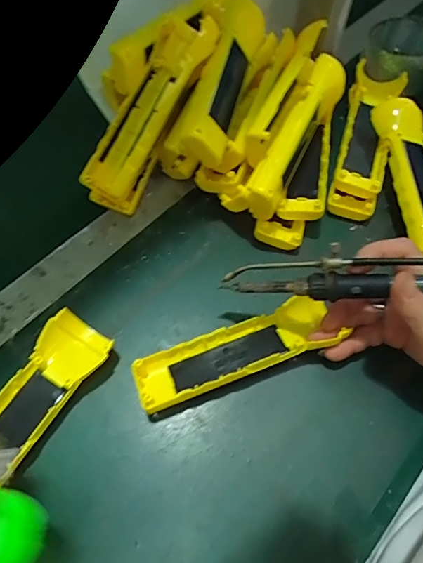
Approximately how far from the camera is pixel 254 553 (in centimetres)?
28.0

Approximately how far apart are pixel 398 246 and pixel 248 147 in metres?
0.153

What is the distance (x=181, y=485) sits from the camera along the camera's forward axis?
11.68 inches

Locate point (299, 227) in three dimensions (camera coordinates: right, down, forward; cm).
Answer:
(8.0, -4.9, 38.3)

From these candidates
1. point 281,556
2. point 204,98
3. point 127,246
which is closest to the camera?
point 281,556

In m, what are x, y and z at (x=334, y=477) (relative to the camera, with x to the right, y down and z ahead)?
(0.088, 0.139, 0.301)

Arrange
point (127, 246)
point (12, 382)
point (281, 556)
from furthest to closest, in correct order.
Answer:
1. point (127, 246)
2. point (12, 382)
3. point (281, 556)

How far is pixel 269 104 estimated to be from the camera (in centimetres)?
36.1

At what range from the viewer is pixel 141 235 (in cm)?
39.3

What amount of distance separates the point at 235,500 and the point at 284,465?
42 millimetres

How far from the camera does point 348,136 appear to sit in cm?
40.3

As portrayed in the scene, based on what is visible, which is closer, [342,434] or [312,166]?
[342,434]

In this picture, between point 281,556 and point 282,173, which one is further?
point 282,173

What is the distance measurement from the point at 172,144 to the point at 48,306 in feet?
0.576

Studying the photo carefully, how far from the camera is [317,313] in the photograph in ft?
1.147

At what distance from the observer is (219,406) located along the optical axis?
0.320 m

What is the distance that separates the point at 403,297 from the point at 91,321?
23.9 cm

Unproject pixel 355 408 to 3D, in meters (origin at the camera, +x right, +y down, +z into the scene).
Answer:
(0.111, 0.097, 0.323)

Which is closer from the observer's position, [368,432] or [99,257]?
[368,432]

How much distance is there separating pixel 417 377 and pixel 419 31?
1.301ft

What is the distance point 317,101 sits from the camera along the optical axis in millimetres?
376

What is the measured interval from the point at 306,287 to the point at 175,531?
0.186 m

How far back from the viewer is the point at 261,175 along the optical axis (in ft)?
1.149
